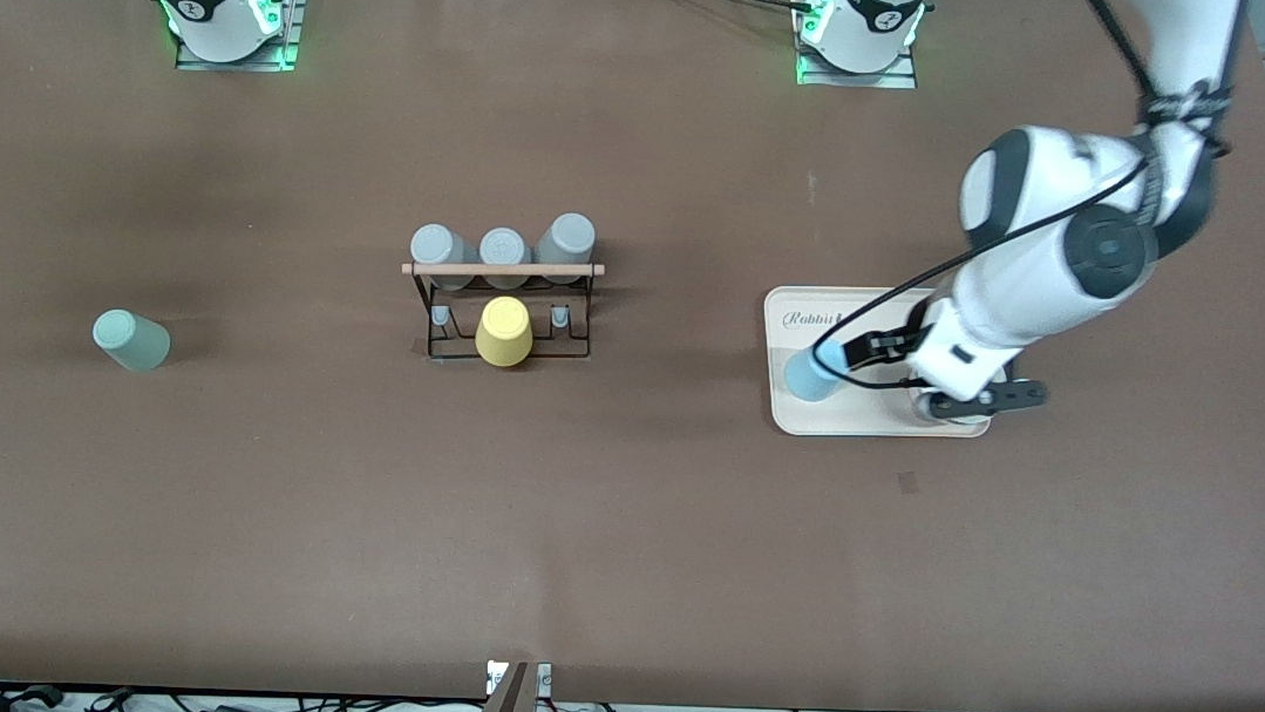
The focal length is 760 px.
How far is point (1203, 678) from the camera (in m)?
0.971
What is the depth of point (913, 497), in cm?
103.9
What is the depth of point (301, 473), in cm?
105.1
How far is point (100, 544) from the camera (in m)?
1.018
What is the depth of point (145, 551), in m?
1.016
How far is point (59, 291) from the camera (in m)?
1.138
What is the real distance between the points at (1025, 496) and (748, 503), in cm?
37.9
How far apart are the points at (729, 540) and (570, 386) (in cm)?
29.9
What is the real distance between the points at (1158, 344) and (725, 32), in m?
0.806
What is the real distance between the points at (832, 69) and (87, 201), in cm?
121.3
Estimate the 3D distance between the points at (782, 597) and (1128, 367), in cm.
61.5
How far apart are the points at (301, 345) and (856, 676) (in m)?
0.865
